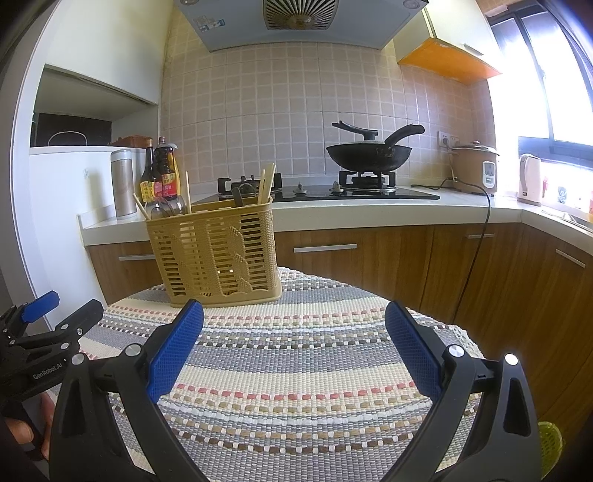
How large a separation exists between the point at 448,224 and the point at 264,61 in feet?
3.433

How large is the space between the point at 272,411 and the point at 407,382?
132 mm

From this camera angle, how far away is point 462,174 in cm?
85.1

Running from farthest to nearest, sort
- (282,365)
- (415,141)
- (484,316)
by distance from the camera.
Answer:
(415,141) → (484,316) → (282,365)

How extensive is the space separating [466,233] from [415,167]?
0.637 metres

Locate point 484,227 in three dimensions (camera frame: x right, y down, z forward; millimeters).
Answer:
(561, -41, 506)

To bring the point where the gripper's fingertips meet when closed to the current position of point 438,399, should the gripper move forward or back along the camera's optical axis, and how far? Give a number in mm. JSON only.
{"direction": "back", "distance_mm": 85}

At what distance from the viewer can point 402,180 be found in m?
1.054

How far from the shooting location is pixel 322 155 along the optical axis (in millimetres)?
1005

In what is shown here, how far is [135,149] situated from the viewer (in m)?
0.717

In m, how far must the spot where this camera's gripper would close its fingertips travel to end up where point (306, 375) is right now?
0.122

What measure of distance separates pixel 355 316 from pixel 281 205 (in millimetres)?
309

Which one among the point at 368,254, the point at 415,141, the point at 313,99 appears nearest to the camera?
the point at 368,254

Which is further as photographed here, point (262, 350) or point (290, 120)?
point (290, 120)

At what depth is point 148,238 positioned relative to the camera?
471mm

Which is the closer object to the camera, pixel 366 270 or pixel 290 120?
pixel 366 270

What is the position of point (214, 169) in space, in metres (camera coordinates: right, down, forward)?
(-0.384, -0.340, 0.994)

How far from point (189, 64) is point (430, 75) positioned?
4.295 ft

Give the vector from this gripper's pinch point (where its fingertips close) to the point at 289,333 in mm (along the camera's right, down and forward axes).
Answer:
(-9, 76, 135)

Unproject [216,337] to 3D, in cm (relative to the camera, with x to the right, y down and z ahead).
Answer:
(-10.1, 12.2, 25.9)

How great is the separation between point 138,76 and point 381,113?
1167mm

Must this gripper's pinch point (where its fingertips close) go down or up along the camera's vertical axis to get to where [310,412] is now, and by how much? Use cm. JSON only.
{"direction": "down", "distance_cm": 11.3}

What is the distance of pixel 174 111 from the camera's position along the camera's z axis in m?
0.884

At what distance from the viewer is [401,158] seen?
0.672 m

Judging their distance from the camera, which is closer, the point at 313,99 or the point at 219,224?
the point at 219,224

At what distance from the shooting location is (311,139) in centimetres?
98.1

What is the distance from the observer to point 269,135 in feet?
3.163
